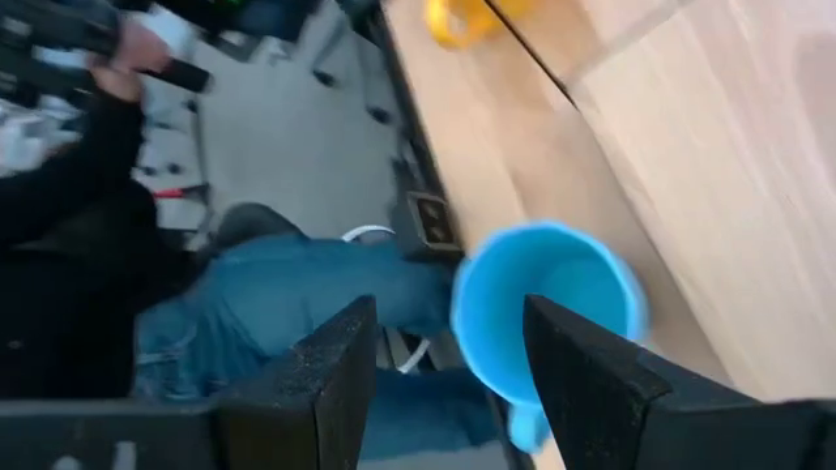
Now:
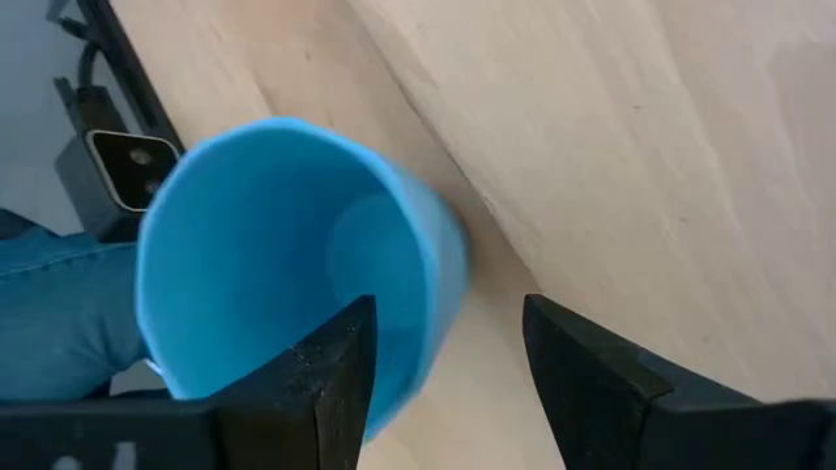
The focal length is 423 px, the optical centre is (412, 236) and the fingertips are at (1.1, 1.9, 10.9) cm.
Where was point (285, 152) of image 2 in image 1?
[543, 241]
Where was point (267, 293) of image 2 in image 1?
[514, 311]
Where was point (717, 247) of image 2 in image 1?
out of view
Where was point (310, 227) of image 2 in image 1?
[541, 275]
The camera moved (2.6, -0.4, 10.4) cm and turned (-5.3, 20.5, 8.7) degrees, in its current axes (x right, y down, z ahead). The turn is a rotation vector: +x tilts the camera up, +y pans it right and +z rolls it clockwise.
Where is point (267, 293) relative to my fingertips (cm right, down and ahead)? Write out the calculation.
Same point in image 1: (514, 311)
Lens distortion: small
Without the rotation = (514, 311) rotated by (5.3, -20.5, -8.7) degrees = (368, 265)
Shift in x = 368 − 267 = 101 px
Pixels from centre = 368 − 412 = -44 px
Depth = (focal length × move right − pixels from centre × move ahead) ÷ shift = (423 × 2.6 − (-44) × 10.4) ÷ 101 = (1099.8 − (-457.6)) ÷ 101 = 1557.4 ÷ 101 = 15.4 cm
Right of the camera = (x − centre x) × depth ÷ focal length = (267 − 412) × 15.4 ÷ 423 = -5.3 cm
Down from the camera = (y − centre y) × depth ÷ focal length = (293 − 236) × 15.4 ÷ 423 = 2.1 cm
Offset = (right, down, depth) − fingertips = (-5.3, 2.1, 15.4) − (1.1, 1.9, 10.9) = (-6.4, 0.2, 4.5) cm
Would closing now pinch that exact spot? no
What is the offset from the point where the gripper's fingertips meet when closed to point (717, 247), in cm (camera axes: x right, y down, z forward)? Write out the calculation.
Same point in image 1: out of view, so can't triangulate
Depth ≈ 12.1 cm
Right of the camera = (x − centre x) × depth ÷ focal length = (717 − 412) × 12.1 ÷ 423 = 8.7 cm
Down from the camera = (y − centre y) × depth ÷ focal length = (247 − 236) × 12.1 ÷ 423 = 0.3 cm
Offset = (right, down, depth) − fingertips = (8.7, 0.3, 12.1) − (1.1, 1.9, 10.9) = (7.6, -1.6, 1.2) cm
Would closing now pinch that exact spot? no
